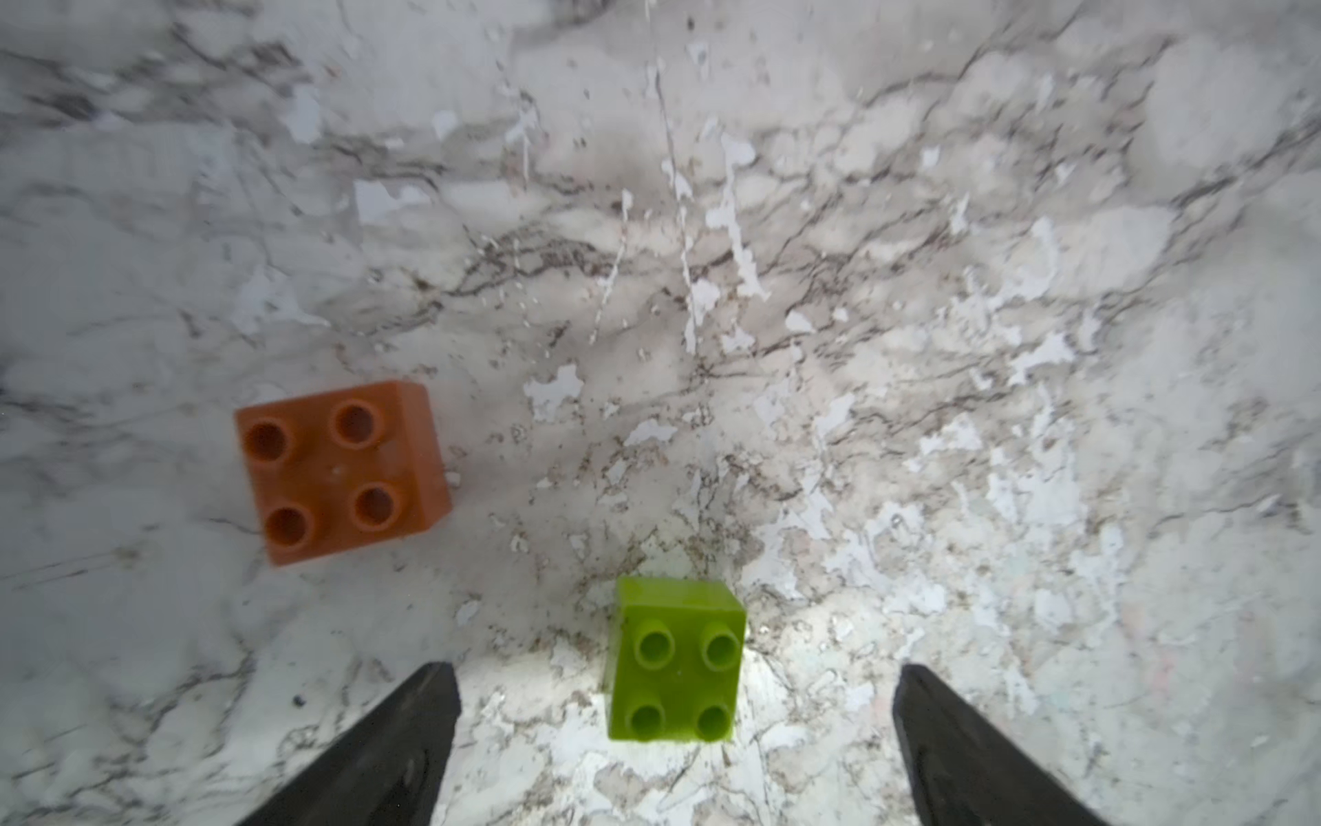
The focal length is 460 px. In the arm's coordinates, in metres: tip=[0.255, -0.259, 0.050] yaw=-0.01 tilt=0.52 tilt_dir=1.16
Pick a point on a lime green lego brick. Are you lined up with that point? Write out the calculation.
Lime green lego brick: at (675, 672)
Spot straight below the gripper: (656, 656)
Error right in the picture ≈ 0.005 m
Error up in the picture ≈ -0.005 m
Picture right, in the arm's axes = (cos(yaw), sin(yaw)) = (cos(-0.01), sin(-0.01)) = (1.000, -0.010)
Picture up, in the arm's axes = (-sin(yaw), cos(yaw)) = (0.010, 1.000)
Move = error right × picture right + error up × picture up = 0.005 × (1.000, -0.010) + (-0.005) × (0.010, 1.000) = (0.005, -0.005) m
Goal = tip + move = (0.255, -0.259) + (0.005, -0.005) = (0.260, -0.264) m
Distance to move = √(0.005² + (-0.005)²) = 0.007 m
Lined up (within 0.02 m)? 0.007 < 0.02, so yes
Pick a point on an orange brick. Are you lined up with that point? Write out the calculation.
Orange brick: at (338, 473)
Spot straight below the gripper: (656, 656)
Error right in the picture ≈ -0.066 m
Error up in the picture ≈ 0.040 m
Picture right, in the arm's axes = (cos(yaw), sin(yaw)) = (cos(-0.01), sin(-0.01)) = (1.000, -0.010)
Picture up, in the arm's axes = (-sin(yaw), cos(yaw)) = (0.010, 1.000)
Move = error right × picture right + error up × picture up = -0.066 × (1.000, -0.010) + 0.040 × (0.010, 1.000) = (-0.066, 0.041) m
Goal = tip + move = (0.255, -0.259) + (-0.066, 0.041) = (0.189, -0.218) m
Distance to move = √((-0.066)² + 0.041²) = 0.078 m
Lined up (within 0.02 m)? 0.078 ≥ 0.02, so no
